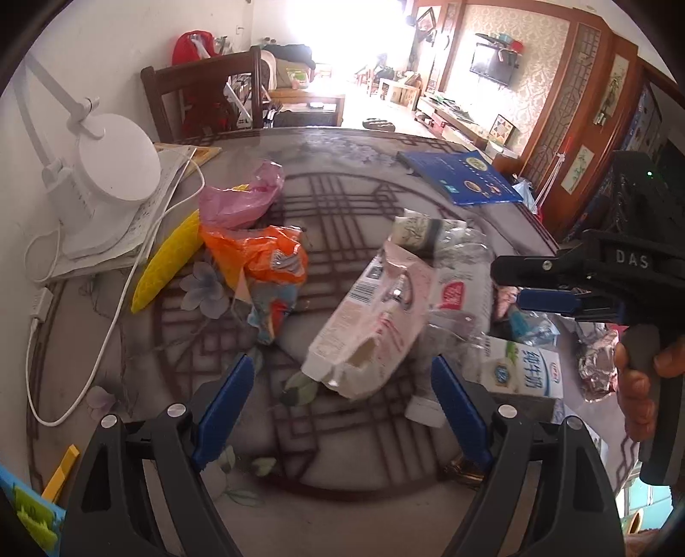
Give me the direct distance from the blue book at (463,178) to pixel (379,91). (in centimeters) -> 453.5 centimetres
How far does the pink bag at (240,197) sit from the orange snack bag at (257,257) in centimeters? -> 11.0 centimetres
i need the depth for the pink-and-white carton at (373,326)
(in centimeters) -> 18.0 centimetres
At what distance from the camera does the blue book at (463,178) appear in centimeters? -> 45.9 centimetres
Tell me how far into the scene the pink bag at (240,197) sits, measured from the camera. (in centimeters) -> 26.7 centimetres
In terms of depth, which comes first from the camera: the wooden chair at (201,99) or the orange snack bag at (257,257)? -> the orange snack bag
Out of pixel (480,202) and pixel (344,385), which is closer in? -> pixel (344,385)
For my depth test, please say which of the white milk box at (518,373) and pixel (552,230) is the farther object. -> pixel (552,230)
